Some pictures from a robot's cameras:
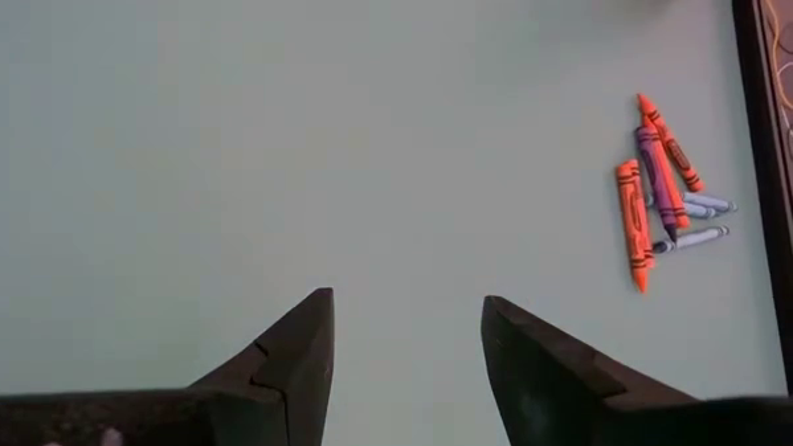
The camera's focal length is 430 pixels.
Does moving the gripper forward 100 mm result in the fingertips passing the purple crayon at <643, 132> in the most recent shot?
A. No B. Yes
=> A.
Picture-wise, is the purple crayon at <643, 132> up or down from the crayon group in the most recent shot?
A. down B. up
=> B.
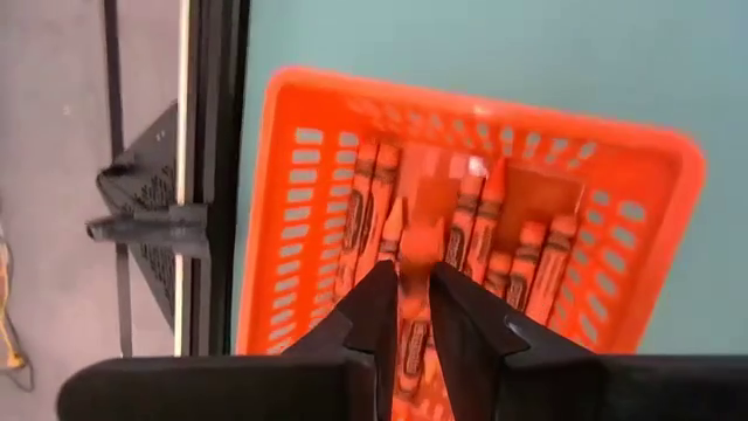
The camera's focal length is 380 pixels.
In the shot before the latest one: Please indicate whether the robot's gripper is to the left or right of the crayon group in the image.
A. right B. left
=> B.
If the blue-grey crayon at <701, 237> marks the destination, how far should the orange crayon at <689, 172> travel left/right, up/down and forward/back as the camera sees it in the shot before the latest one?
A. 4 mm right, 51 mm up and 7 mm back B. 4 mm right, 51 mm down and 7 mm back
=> B.
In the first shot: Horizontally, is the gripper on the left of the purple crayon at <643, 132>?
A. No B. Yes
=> B.
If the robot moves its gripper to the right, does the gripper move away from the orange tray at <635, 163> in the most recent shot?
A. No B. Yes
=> A.
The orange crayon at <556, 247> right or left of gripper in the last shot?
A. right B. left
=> A.
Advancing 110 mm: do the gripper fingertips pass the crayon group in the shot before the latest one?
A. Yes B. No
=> B.
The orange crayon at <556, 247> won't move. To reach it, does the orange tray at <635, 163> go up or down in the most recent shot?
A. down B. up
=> A.
